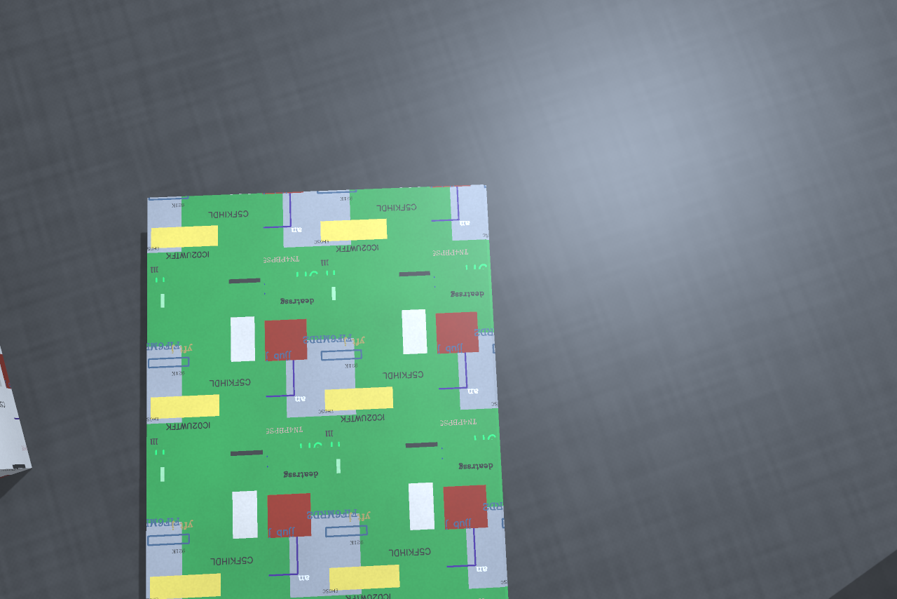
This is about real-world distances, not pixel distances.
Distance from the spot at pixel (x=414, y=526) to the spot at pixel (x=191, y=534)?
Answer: 7.4 centimetres
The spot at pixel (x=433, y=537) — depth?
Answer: 32.0 centimetres
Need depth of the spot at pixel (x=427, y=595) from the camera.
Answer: 31.7 centimetres
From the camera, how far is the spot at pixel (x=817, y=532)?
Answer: 34.5 centimetres
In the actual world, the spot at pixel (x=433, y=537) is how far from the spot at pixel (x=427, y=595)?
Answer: 1.9 centimetres
